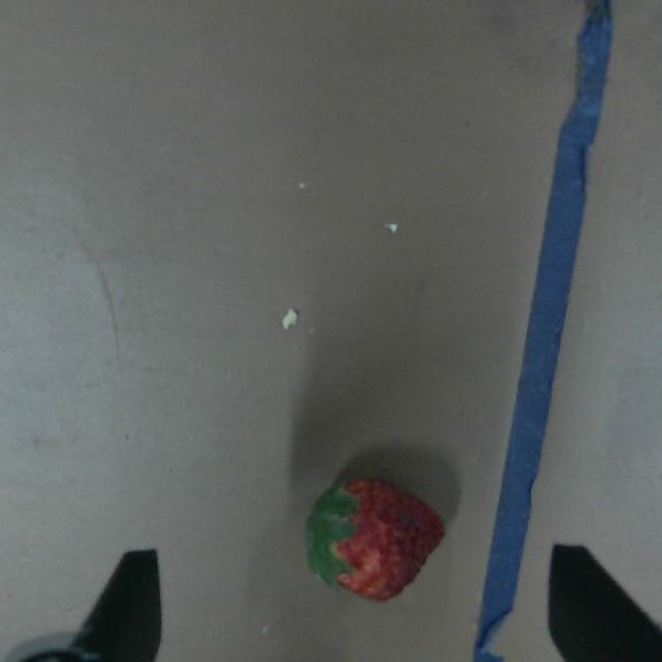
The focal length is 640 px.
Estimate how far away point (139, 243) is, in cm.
17.9
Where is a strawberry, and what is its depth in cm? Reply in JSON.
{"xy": [373, 534], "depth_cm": 16.5}
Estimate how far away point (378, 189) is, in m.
0.177
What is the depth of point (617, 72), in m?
0.171
